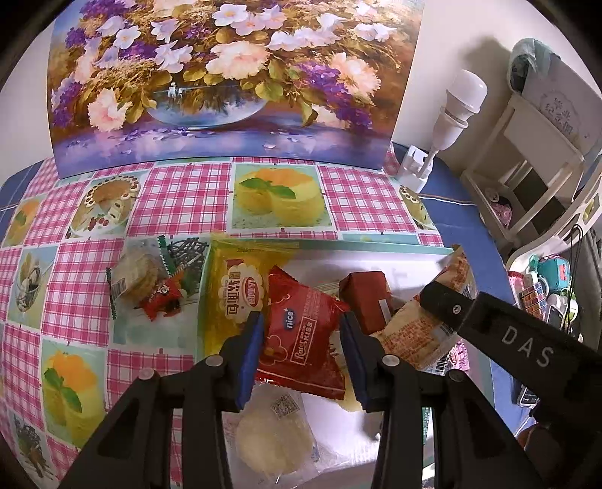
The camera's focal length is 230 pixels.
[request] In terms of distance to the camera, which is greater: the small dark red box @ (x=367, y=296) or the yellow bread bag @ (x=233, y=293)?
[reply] small dark red box
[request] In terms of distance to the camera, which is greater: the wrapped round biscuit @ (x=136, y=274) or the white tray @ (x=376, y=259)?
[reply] white tray
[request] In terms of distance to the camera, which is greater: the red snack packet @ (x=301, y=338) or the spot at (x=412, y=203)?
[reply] spot at (x=412, y=203)
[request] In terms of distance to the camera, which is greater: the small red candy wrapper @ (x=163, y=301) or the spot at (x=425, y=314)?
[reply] small red candy wrapper @ (x=163, y=301)
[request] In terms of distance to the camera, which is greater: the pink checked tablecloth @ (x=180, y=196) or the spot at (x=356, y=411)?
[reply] pink checked tablecloth @ (x=180, y=196)
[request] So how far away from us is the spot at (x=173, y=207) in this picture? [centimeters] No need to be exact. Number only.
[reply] 24
